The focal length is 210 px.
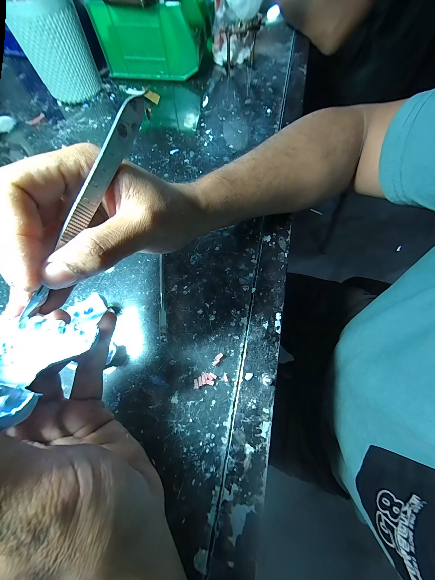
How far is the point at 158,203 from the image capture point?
134mm

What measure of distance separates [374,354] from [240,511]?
21.4 centimetres

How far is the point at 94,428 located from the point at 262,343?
14.5cm

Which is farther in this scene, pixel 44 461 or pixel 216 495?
pixel 216 495

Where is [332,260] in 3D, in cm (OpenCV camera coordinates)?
(60.3, -15.7, 111.0)

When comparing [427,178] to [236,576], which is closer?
[236,576]

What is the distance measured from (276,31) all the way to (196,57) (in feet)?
0.864

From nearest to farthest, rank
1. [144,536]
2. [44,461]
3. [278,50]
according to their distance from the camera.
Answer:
[44,461] → [144,536] → [278,50]

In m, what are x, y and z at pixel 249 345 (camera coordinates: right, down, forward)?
(0.031, 0.054, 0.204)

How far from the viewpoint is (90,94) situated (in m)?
0.361

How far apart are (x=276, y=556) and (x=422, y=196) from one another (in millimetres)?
1097

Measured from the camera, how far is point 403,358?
218mm

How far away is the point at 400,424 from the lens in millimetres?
198

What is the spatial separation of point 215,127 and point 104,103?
0.677 feet

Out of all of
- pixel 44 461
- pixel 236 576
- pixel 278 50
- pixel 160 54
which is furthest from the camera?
pixel 278 50

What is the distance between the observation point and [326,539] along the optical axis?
702mm

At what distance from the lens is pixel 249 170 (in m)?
0.192

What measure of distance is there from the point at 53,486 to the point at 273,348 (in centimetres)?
17.0

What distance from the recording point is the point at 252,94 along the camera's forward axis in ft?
1.188

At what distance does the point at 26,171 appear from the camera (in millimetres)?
101

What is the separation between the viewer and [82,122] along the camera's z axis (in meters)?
0.342

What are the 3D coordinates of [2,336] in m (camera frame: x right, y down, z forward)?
(-0.111, 0.024, 0.109)

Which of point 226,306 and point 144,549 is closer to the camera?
point 144,549
